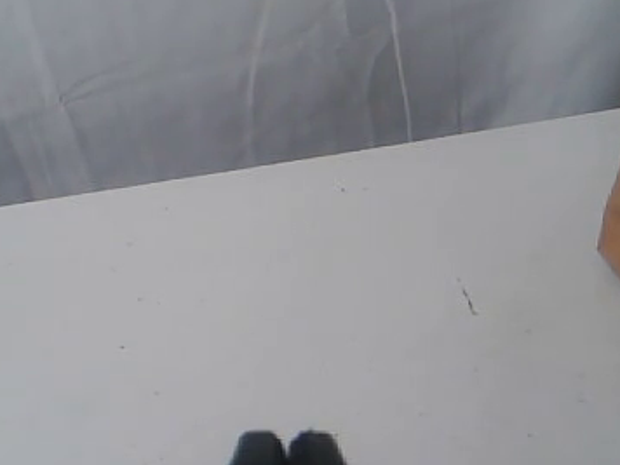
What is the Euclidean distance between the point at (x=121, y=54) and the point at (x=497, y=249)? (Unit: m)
Just about 0.375 metres.
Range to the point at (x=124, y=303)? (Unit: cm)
Maybe 52.9 centimetres.
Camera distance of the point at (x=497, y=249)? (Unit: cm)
Close to 52.5 centimetres.
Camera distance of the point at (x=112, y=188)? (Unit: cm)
Close to 78.5 centimetres.
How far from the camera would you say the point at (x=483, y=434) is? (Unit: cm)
37.5 centimetres from the camera.
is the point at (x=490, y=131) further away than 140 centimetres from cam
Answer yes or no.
No
